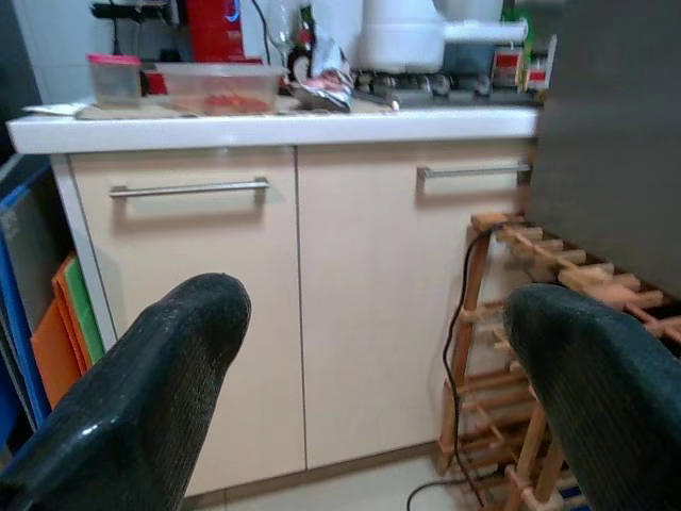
Do you think the point at column 585, row 481 or the point at column 436, row 78 is closer to the camera?
Answer: the point at column 585, row 481
How far is the point at column 209, row 349 from the point at column 436, row 78?
Answer: 0.902 meters
What is the depth value of the point at column 353, row 47?
Answer: 0.949 meters
Along the viewing direction, how far away is the point at column 602, row 396?
Answer: 0.070 meters
depth of the point at column 209, row 349
Answer: 0.083 meters
Distance of the point at column 289, row 438 from the lens?
Answer: 0.836 meters
Let me check the distance from the point at column 585, row 481 to the point at column 289, row 438.
Answer: 0.834 meters
